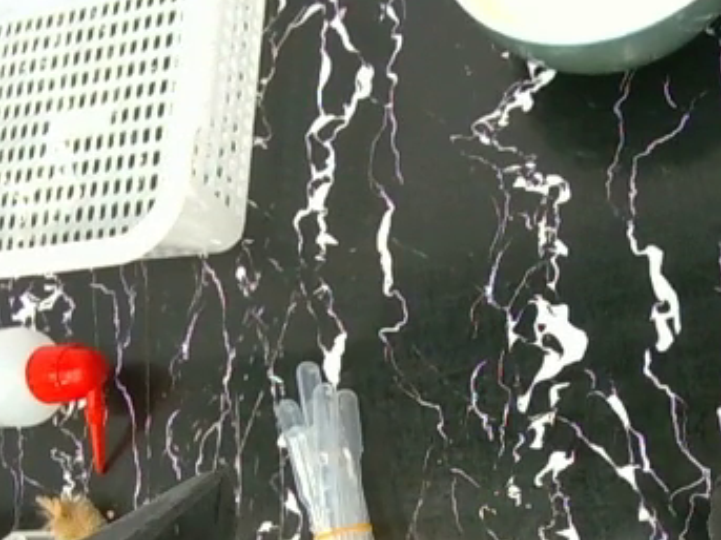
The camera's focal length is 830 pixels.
- Is the bottle @ column 5, row 377 inside 9 in of the manipulator's finger tips?
- No.
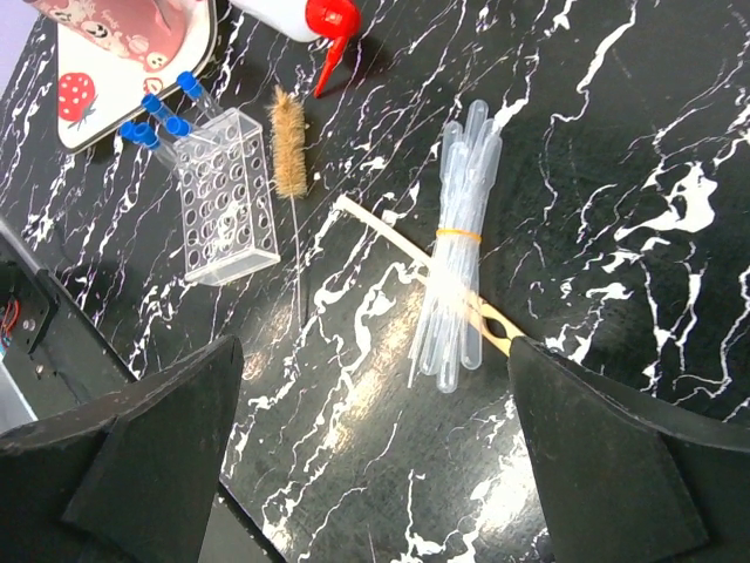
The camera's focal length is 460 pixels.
- Is the brush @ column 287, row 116 inside 15 in of the manipulator's finger tips?
- Yes.
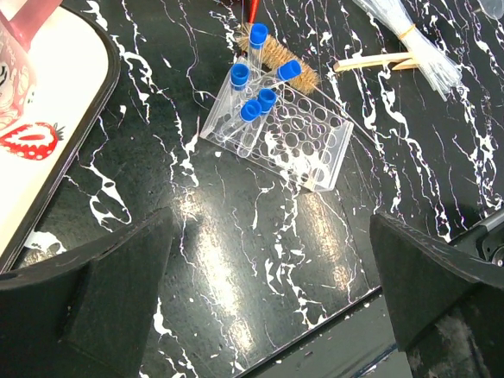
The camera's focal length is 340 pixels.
- Is the strawberry tray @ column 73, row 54 inside 20 in of the manipulator's finger tips?
- Yes.
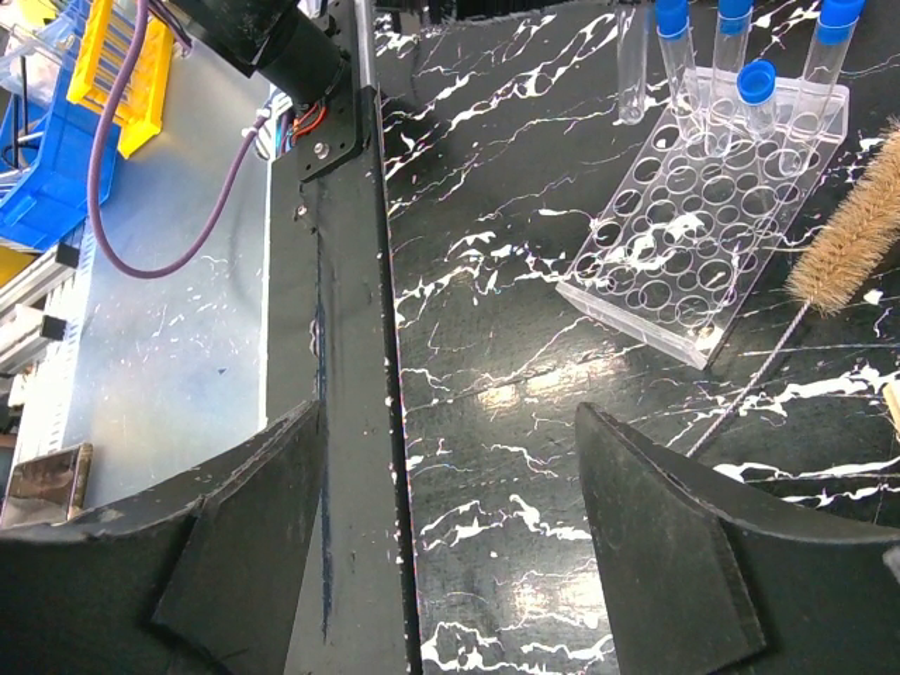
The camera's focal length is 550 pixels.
- Is the bristle brush inside 4.8 in of the manipulator's finger tips?
- No.
